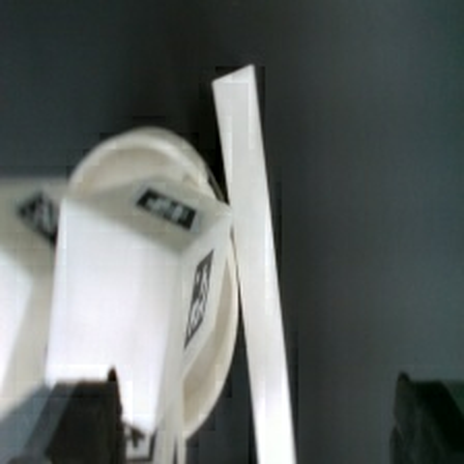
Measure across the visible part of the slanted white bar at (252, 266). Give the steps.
Actual size ≈ 1.9 cm
Opposite edges: (239, 268), (274, 264)
Apparent size = √((274 - 239)² + (268 - 264)²) = 35 px
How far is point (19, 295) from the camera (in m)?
0.11
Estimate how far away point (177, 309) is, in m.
0.11
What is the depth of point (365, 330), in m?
0.22
